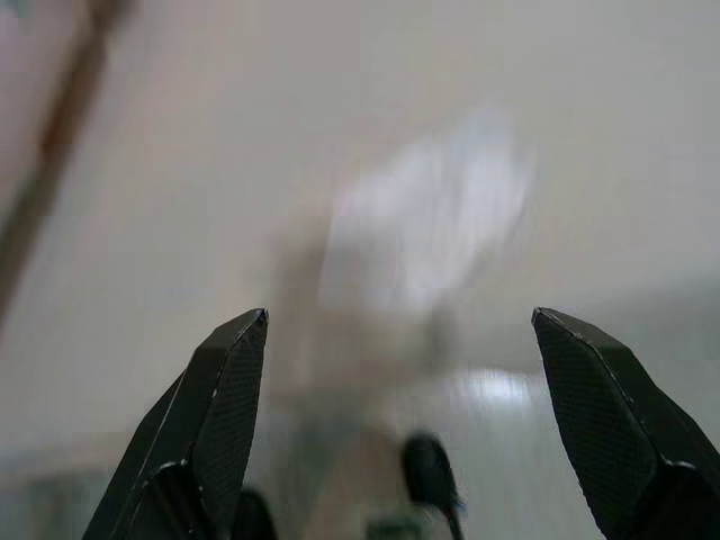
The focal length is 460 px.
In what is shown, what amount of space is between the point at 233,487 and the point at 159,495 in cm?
1.9

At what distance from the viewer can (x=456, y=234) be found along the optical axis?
0.244 metres

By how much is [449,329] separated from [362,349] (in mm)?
49

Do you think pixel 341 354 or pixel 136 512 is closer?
pixel 136 512

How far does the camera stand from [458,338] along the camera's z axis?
25.0 cm

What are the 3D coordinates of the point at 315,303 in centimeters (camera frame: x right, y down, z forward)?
(-2.5, 2.3, 25.3)

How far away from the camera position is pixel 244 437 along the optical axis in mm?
89

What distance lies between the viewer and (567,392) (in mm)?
94

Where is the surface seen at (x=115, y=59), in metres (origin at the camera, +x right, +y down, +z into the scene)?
(-0.160, -0.133, 0.298)

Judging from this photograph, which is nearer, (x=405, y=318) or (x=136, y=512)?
(x=136, y=512)

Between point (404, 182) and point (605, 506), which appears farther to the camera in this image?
point (404, 182)

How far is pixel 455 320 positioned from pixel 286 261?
9.9 cm

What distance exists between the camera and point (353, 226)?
10.10 inches

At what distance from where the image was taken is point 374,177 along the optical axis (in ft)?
0.852

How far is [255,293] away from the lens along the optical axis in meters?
0.258

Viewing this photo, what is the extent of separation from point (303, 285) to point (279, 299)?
1.6 centimetres

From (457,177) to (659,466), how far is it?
0.200 metres

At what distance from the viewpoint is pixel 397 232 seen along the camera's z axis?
250 millimetres

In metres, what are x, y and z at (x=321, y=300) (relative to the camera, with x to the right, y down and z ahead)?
(-0.022, 0.021, 0.253)

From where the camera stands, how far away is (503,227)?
0.794ft

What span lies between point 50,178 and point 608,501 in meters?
0.334
